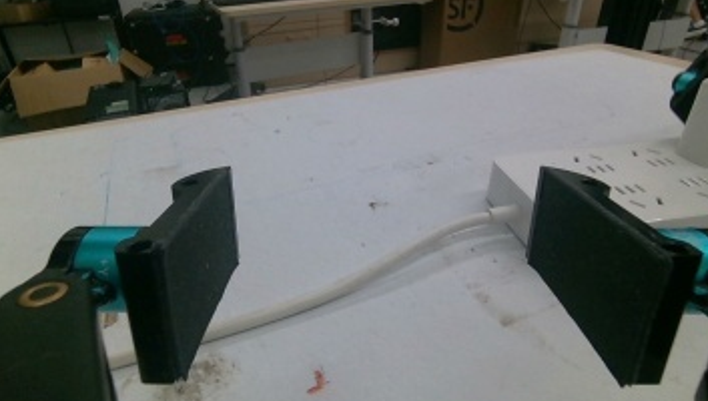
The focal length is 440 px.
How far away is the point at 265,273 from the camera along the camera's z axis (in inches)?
9.48

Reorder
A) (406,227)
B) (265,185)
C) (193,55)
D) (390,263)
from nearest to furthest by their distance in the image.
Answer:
(390,263)
(406,227)
(265,185)
(193,55)

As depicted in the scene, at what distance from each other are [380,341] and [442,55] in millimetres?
2636

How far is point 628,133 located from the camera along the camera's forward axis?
385 millimetres

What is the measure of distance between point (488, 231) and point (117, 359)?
208 mm

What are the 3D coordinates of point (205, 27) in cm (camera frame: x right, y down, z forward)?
(-85.7, -100.2, 246.6)

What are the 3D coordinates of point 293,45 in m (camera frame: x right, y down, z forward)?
(-0.268, -0.693, 1.917)

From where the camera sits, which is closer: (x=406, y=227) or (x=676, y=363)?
(x=676, y=363)

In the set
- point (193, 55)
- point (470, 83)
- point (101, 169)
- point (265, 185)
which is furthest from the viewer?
point (193, 55)

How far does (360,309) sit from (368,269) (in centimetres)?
2.2

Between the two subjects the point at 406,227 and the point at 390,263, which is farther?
the point at 406,227

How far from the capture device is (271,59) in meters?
1.892

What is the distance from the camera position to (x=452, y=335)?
0.663 ft

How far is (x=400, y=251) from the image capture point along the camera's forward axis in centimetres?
23.7

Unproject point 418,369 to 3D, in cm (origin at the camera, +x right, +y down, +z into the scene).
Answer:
(2.7, 7.2, 18.7)

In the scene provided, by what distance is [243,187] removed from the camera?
320 mm

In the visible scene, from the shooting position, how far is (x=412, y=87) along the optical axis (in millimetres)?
506

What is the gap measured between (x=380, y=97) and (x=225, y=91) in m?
2.243

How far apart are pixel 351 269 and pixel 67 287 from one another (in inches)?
7.30

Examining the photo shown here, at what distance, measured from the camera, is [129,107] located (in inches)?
56.30

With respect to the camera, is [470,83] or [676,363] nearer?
[676,363]

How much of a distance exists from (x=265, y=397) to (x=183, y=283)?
121 millimetres

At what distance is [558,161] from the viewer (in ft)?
0.921
